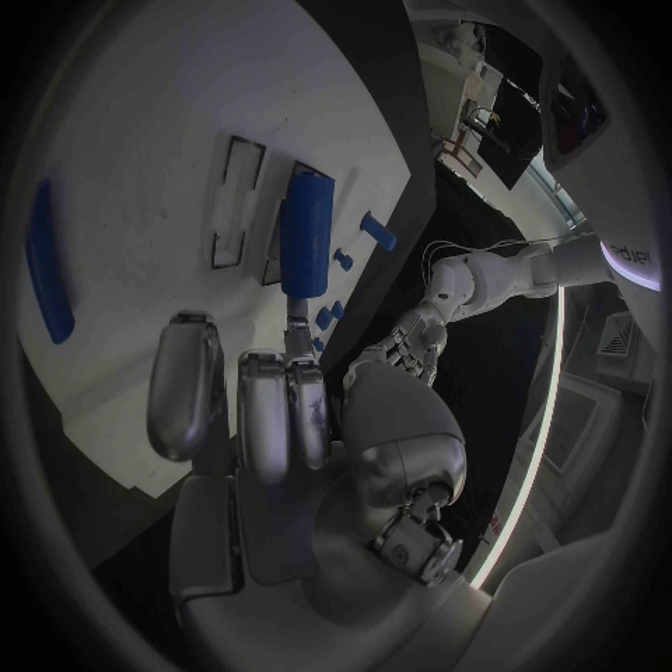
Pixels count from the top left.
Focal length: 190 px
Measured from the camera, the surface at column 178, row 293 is 8.8 cm away.
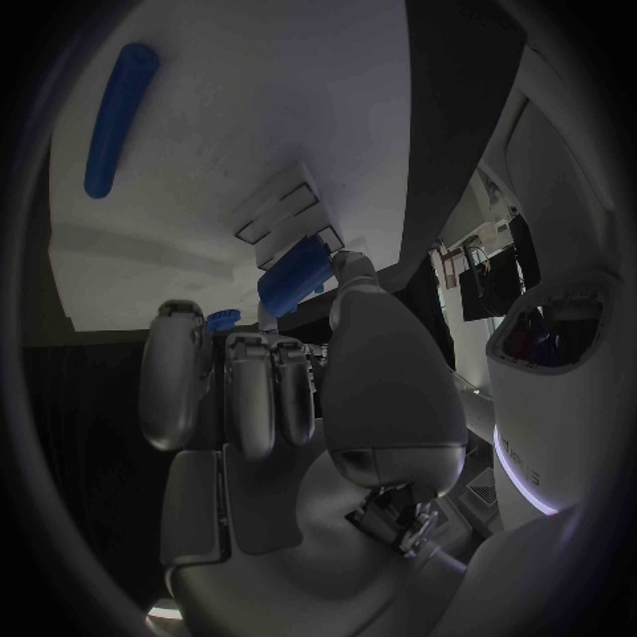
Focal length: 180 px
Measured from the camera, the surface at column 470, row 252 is 90.9 cm away.
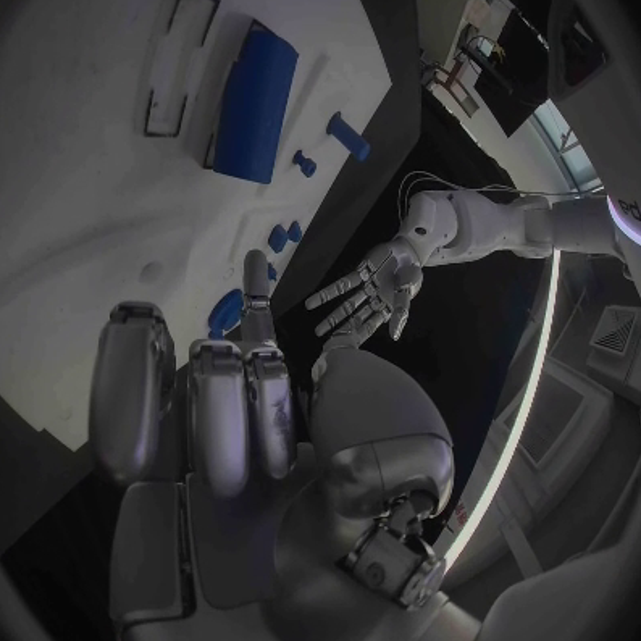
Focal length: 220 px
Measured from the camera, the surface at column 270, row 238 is 24.4 cm away.
